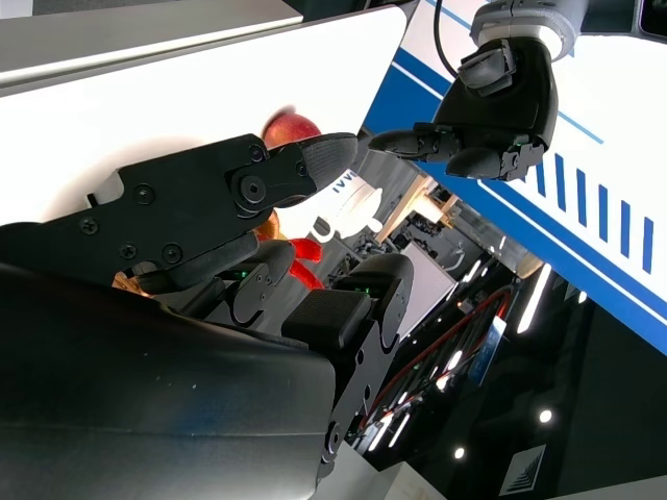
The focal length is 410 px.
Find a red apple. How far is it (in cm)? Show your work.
Location: (290, 127)
Edge pixels: (264, 135), (310, 121)
Span in pixels = sqrt((310 - 264)^2 + (135 - 121)^2) = 48 px
Actual span: about 5.3 cm
Distance from the camera = focal length * actual span / span in pixels = 410 * 5.3 / 48 = 45.3 cm
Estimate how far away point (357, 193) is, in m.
0.592
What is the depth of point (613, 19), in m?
0.287
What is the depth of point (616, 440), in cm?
268.3
